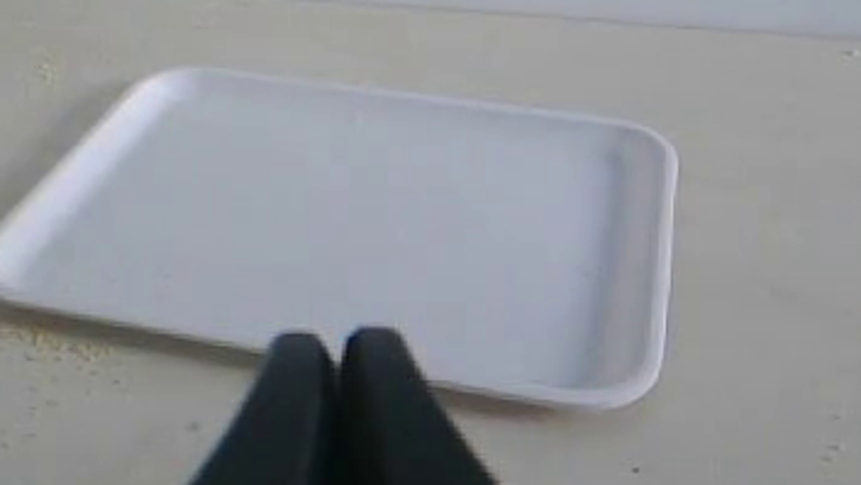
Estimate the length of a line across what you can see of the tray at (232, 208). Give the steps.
Physical size ≈ 26.5 cm
Edge pixels: (46, 180), (670, 276)
Size in the image = √((670 - 46)² + (276 - 180)²) = 631 px
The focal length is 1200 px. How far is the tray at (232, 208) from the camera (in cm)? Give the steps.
Depth = focal length × physical size / size in the image = 1200 × 26.5 / 631 = 50.4 cm
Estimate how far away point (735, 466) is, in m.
0.389
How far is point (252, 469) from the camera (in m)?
0.088
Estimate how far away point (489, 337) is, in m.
0.445
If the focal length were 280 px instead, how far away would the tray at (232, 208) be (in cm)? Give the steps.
Depth = focal length × physical size / size in the image = 280 × 26.5 / 631 = 11.8 cm
